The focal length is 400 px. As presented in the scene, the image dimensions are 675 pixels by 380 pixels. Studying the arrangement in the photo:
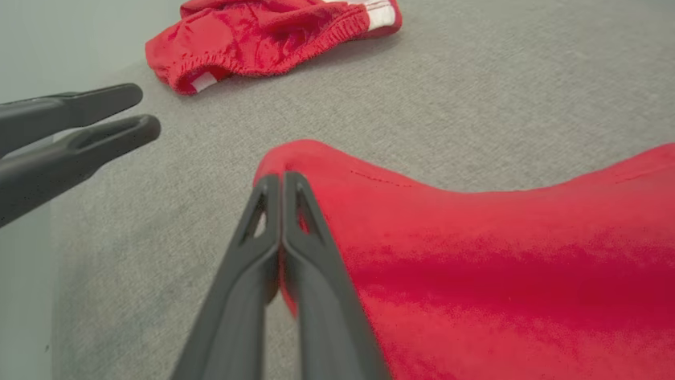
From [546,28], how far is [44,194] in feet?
1.094

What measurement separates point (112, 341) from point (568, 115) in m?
0.268

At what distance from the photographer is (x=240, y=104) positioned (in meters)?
0.296

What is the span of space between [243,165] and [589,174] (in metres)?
0.179

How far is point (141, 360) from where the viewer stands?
18.1 centimetres

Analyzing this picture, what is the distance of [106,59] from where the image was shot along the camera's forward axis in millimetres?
738

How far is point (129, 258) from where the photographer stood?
22.1 centimetres

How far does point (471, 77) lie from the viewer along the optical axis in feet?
0.888

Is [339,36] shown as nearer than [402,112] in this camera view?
No

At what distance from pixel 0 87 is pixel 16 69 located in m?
0.042

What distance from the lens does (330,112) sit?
26.7cm

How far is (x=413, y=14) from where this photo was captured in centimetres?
35.6

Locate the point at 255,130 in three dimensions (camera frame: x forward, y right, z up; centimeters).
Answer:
(26.8, -5.6, 4.1)

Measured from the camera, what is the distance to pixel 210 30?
34.0 centimetres

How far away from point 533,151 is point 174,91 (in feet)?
0.834

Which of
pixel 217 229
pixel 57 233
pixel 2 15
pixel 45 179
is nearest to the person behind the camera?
pixel 45 179

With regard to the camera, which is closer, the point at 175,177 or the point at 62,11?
the point at 175,177

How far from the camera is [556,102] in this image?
24.3 cm

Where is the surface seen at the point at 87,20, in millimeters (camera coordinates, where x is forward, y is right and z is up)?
(642, -458, 312)

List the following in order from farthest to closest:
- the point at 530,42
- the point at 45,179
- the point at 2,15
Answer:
the point at 2,15
the point at 530,42
the point at 45,179

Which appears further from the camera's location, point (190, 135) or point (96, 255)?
point (190, 135)

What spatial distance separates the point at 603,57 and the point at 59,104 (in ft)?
1.034

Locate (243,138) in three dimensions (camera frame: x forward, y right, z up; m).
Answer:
(0.267, -0.064, 0.035)
